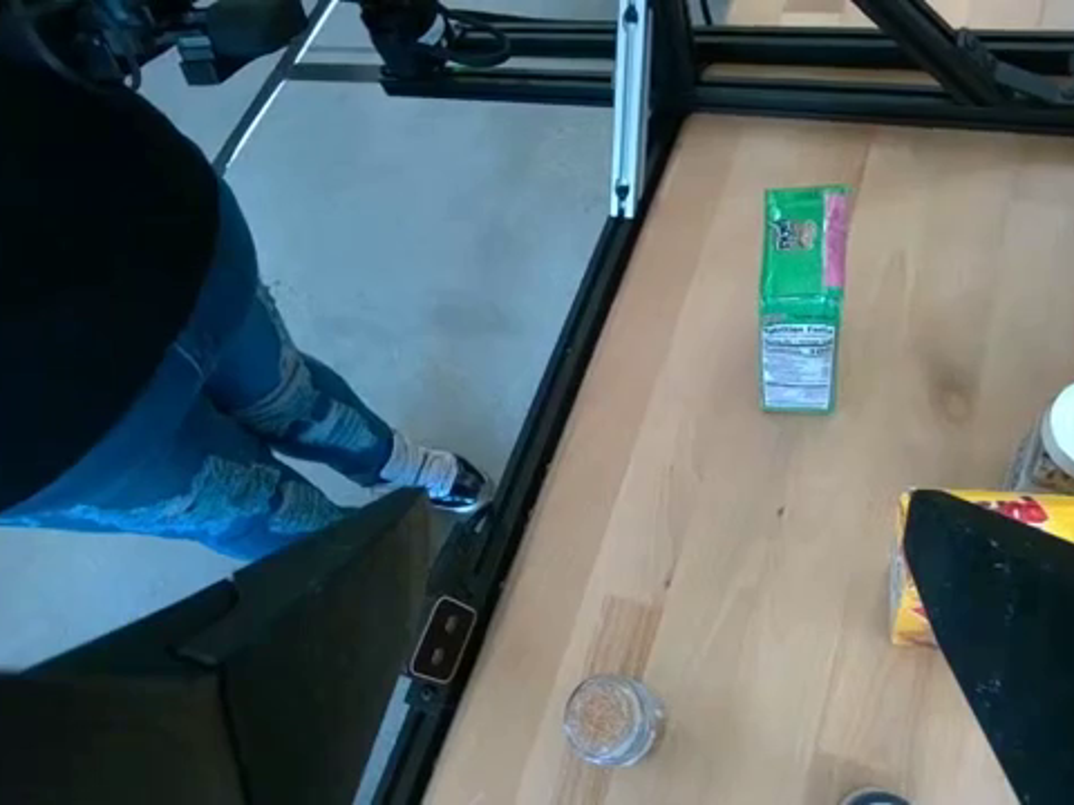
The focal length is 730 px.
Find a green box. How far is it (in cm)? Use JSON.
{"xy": [806, 211], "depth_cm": 35.0}
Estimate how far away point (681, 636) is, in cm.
40.0
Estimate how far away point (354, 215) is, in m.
1.882
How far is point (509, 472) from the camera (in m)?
0.466
